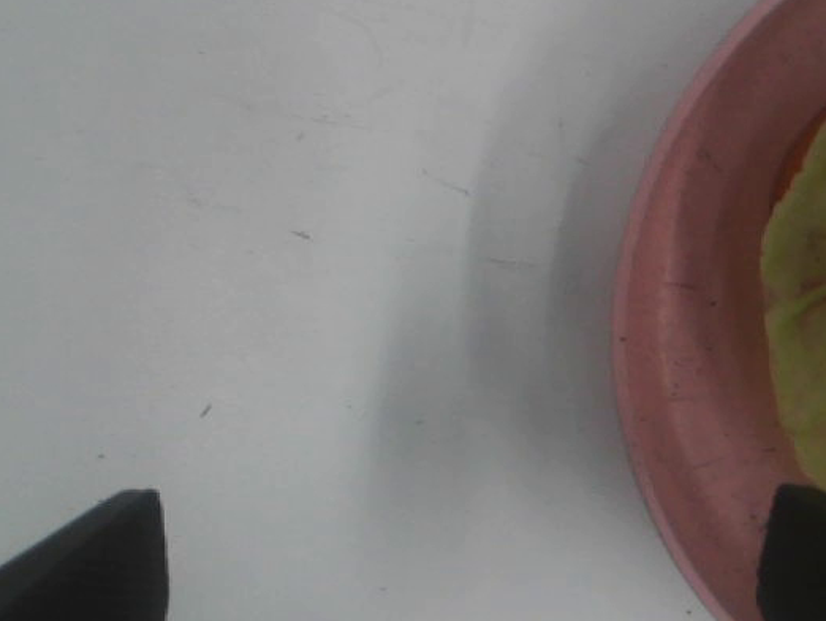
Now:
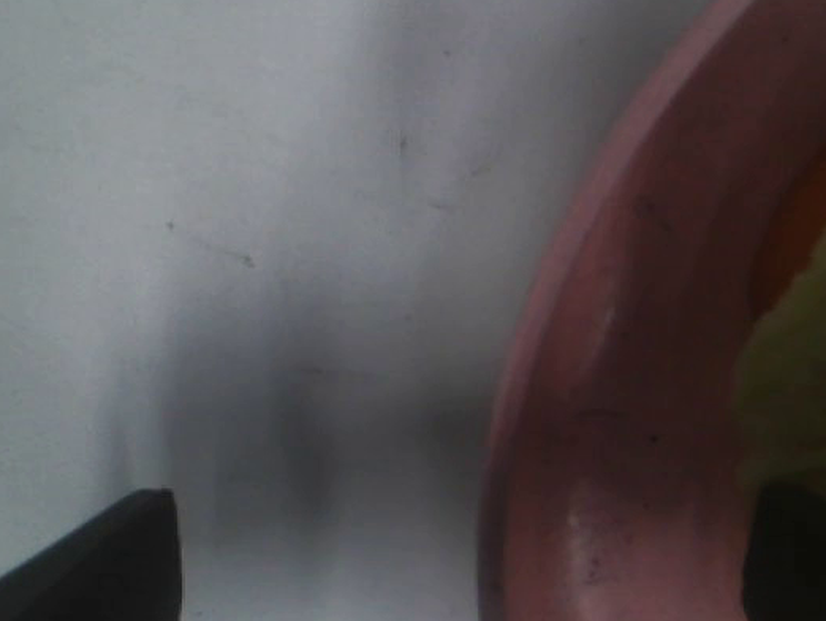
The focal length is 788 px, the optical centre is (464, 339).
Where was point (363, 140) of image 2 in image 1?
[537, 122]
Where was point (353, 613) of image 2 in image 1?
[518, 432]
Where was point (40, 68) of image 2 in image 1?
[361, 83]
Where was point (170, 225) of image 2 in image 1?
[423, 171]
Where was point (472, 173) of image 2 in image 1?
[601, 141]
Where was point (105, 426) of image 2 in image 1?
[374, 295]
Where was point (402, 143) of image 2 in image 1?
[560, 123]
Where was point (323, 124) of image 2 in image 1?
[514, 113]
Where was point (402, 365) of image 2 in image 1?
[555, 260]
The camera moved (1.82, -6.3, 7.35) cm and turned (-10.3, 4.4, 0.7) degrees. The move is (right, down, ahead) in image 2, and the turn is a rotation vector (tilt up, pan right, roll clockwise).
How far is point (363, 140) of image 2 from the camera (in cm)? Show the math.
Same point in image 1: (537, 122)
Lens distortion: small
Without the rotation = (537, 122) rotated by (10.3, -4.4, -0.7) degrees = (475, -40)
Shift in y = -40 - 140 = -180 px
Pixels from centre = -40 - 339 = -379 px
Depth = (focal length * move down - pixels from centre * move ahead) / shift = (788 * (-6.3) - (-379) * 7.35) / (-180) = (-4964.4 - (-2785.65)) / (-180) = -2178.75 / (-180) = 12.1 cm
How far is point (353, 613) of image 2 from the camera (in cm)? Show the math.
Same point in image 1: (518, 432)
Lens distortion: small
Without the rotation = (518, 432) rotated by (10.3, -4.4, -0.7) degrees = (457, 289)
Shift in y = 289 - 613 = -324 px
Pixels from centre = 289 - 339 = -50 px
Depth = (focal length * move down - pixels from centre * move ahead) / shift = (788 * (-6.3) - (-50) * 7.35) / (-324) = (-4964.4 - (-367.5)) / (-324) = -4596.9 / (-324) = 14.2 cm
